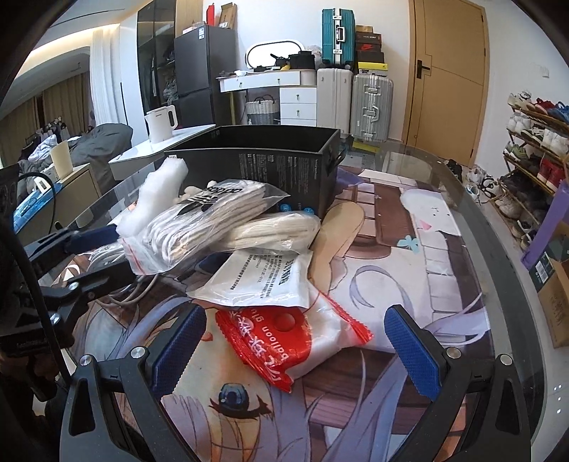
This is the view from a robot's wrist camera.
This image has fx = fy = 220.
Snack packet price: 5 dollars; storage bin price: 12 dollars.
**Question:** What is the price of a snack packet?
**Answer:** A snack packet costs 5 dollars.

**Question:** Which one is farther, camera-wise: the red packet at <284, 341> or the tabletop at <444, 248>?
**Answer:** tabletop

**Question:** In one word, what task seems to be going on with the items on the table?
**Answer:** Sorting

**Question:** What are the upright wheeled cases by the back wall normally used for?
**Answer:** Carrying belongings when travelling

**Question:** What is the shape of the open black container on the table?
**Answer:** A rectangular box

